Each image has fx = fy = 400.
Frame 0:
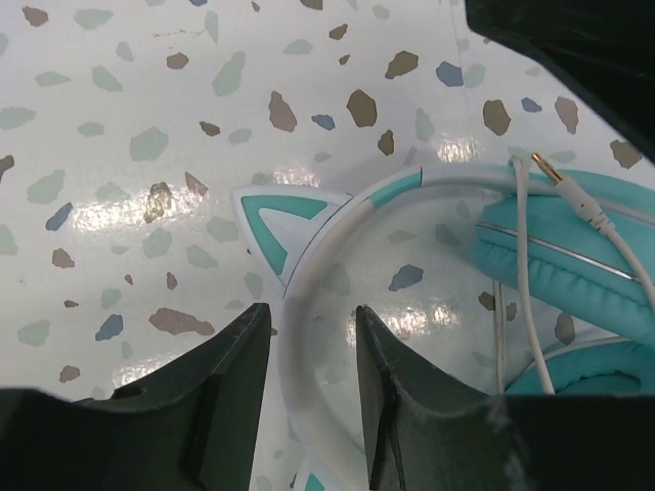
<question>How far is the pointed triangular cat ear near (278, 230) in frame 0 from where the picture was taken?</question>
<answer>17.1 cm</answer>
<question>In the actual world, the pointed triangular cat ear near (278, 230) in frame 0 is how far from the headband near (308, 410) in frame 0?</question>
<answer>8.6 cm</answer>
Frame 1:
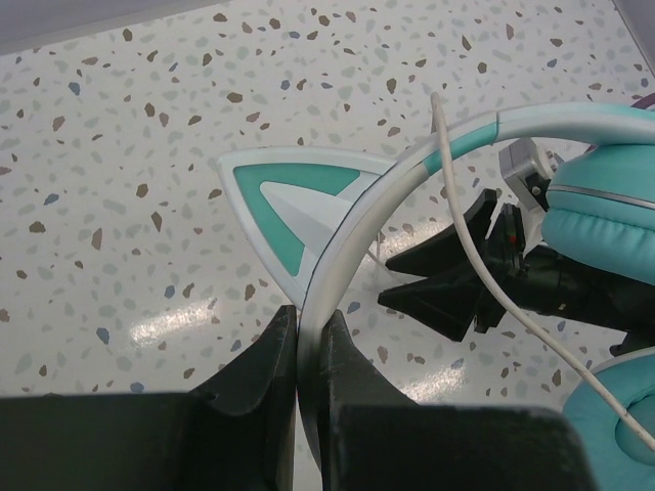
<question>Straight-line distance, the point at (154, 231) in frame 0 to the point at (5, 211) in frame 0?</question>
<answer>6.8 cm</answer>
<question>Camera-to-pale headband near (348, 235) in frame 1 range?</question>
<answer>11.7 cm</answer>
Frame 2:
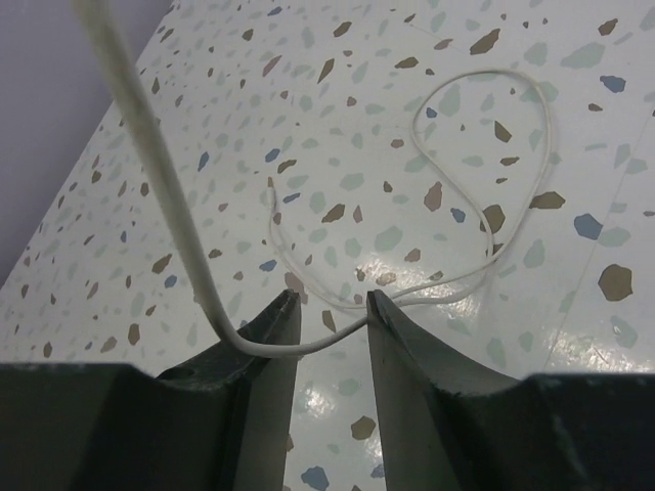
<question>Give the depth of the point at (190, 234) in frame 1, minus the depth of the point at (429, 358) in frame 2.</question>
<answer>41.3 cm</answer>
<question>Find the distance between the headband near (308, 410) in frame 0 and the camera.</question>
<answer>18.7 cm</answer>
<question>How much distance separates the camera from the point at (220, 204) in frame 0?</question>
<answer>19.6 cm</answer>
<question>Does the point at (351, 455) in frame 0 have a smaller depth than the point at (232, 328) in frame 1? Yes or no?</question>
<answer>Yes</answer>
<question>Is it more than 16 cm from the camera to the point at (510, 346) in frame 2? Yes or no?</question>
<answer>Yes</answer>
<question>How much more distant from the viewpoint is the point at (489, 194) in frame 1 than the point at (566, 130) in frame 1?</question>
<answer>21.9 cm</answer>
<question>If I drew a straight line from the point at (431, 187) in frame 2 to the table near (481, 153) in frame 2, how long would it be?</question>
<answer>3.8 cm</answer>
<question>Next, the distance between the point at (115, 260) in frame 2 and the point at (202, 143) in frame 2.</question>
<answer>15.1 cm</answer>
